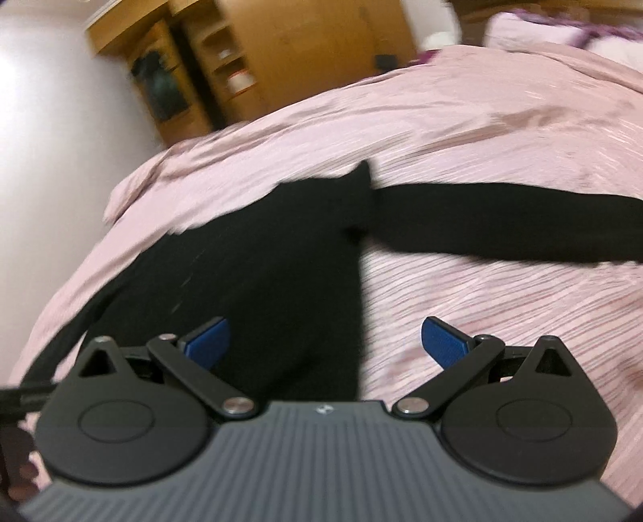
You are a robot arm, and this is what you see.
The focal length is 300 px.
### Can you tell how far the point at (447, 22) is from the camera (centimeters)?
167.2 centimeters.

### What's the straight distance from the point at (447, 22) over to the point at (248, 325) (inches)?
99.7 inches.

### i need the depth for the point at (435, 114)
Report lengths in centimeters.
55.8 centimeters.

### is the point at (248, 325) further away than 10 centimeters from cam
Yes.

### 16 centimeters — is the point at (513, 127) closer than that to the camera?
No.

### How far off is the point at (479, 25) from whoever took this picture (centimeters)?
119.1 centimeters.

